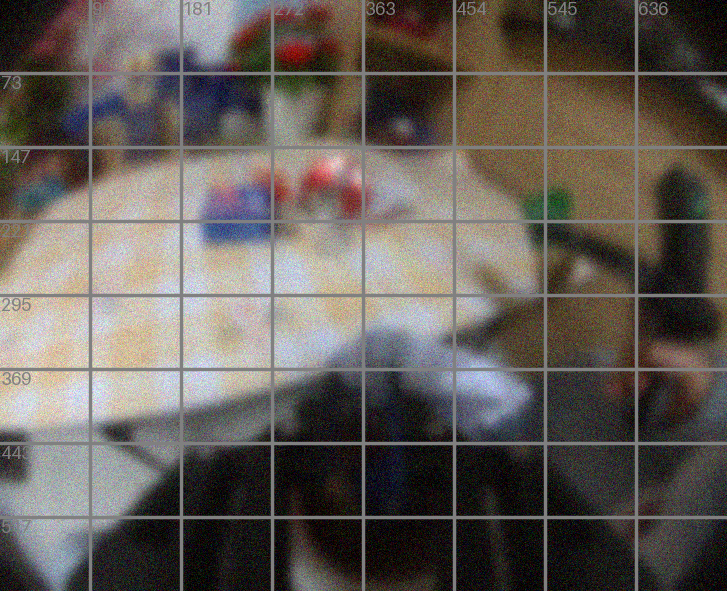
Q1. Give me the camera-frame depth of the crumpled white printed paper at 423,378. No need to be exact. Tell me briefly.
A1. 5 in.

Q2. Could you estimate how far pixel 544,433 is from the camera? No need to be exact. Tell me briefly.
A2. It's 11 in away.

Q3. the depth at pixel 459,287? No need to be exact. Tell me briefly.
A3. 13 in from the camera.

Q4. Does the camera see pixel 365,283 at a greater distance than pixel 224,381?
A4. yes

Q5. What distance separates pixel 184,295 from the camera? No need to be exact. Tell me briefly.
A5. Its depth is about 9 in.

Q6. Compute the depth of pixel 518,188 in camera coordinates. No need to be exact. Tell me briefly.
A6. Somewhere near 29 in.

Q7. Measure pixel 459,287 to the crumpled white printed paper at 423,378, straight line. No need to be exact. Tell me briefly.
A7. It comes to 9 in.

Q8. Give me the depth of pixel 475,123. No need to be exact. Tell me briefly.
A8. Close to 29 in.

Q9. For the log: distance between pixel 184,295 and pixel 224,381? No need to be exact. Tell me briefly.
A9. Straight line: 4 in.

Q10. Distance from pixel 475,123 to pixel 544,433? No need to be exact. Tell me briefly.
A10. approx 35 in

